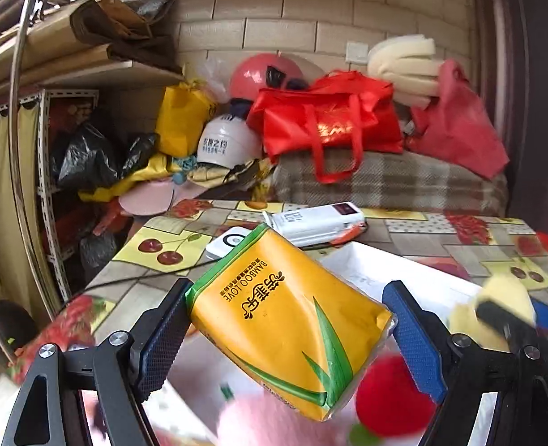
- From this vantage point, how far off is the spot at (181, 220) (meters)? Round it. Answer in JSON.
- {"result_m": 0.49}
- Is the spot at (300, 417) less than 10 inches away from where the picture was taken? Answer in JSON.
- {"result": true}
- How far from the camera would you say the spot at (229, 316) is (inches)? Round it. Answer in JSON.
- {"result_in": 4}
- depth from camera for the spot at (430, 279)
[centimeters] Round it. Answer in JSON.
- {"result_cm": 30}
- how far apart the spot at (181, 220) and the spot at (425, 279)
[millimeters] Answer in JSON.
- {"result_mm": 413}
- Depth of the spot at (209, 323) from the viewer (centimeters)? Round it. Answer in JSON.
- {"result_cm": 9}
